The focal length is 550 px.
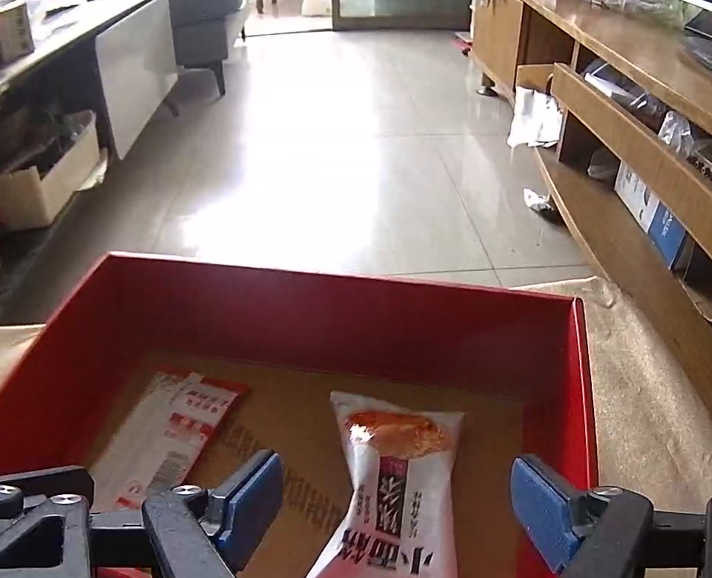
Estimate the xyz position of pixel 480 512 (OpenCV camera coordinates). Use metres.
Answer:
(0.060, 0.109, 0.250)

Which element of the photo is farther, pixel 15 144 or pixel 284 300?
pixel 15 144

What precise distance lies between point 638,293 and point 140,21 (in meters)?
1.175

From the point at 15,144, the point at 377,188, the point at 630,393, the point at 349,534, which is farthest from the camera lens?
the point at 377,188

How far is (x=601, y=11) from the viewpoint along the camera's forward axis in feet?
2.985

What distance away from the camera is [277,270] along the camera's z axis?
11.82 inches

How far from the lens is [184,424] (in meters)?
0.290

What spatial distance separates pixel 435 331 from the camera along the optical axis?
0.973ft

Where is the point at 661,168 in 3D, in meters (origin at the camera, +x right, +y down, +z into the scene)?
(0.339, -0.142, 0.543)

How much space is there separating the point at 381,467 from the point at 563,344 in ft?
0.376

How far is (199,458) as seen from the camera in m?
0.283

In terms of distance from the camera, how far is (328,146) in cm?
129.3

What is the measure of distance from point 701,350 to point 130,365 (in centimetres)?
58.3

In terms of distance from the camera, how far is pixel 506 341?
0.289 metres

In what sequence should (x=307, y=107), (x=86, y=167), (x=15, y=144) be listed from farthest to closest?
(x=307, y=107) > (x=86, y=167) > (x=15, y=144)

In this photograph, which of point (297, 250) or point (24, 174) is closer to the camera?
point (24, 174)

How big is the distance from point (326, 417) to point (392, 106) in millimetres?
1357

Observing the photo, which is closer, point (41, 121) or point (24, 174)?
point (24, 174)

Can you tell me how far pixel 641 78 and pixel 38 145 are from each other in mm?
920

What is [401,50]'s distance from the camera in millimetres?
2071

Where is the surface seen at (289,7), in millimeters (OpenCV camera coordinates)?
(-425, -1704, 3024)

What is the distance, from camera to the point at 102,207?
1.103 m

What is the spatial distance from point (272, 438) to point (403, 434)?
8.2cm
